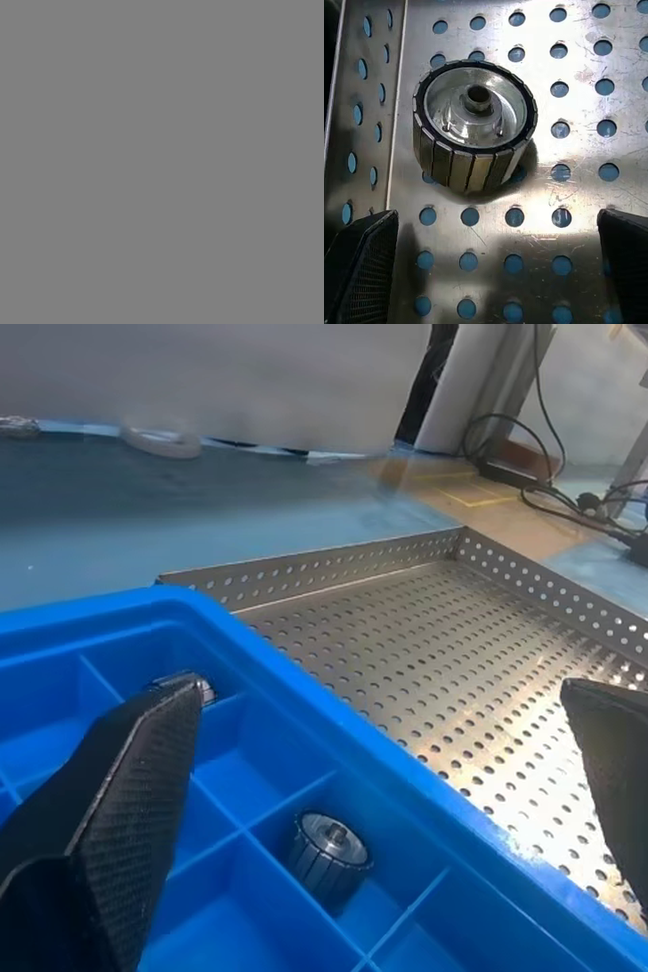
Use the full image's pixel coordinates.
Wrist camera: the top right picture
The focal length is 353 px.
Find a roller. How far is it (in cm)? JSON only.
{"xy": [474, 123], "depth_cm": 10.2}
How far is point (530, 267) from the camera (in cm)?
10.8
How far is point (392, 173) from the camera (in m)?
0.129
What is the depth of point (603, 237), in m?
0.098
